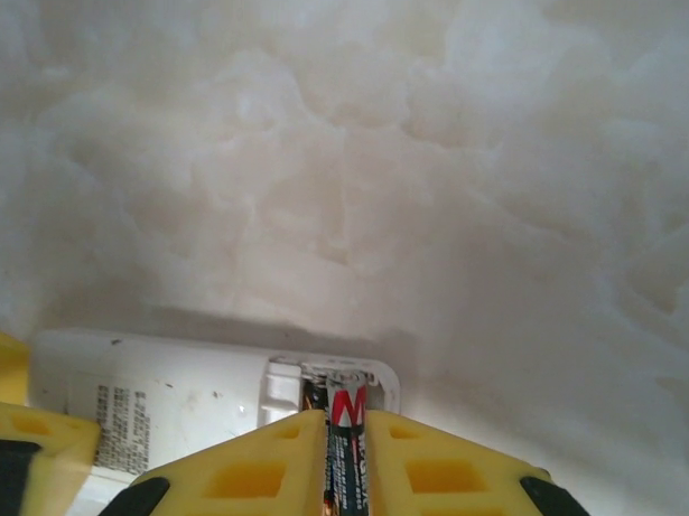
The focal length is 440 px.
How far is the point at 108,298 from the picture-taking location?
6.25 inches

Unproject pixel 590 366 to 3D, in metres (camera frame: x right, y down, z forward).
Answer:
(0.065, 0.028, 0.114)

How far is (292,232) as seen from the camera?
0.462 ft

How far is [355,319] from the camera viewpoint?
5.23 inches

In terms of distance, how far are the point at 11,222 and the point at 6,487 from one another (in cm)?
11.9

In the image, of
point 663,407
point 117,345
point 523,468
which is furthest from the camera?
point 117,345

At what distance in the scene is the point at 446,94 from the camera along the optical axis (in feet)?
0.429

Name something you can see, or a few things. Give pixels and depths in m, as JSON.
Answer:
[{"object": "loose battery", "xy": [347, 474], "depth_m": 0.116}]

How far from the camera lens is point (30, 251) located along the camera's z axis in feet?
0.561

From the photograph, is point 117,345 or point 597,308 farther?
point 117,345

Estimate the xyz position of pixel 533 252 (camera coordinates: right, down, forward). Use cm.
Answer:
(5.2, -0.2, 12.1)

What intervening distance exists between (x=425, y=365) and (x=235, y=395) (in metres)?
0.054

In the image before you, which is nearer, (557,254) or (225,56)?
(557,254)

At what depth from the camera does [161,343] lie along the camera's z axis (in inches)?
5.39

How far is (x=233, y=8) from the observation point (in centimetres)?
15.4

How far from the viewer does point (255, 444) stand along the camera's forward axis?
0.240 ft

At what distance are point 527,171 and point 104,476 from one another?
155 millimetres

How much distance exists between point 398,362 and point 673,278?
0.075 metres
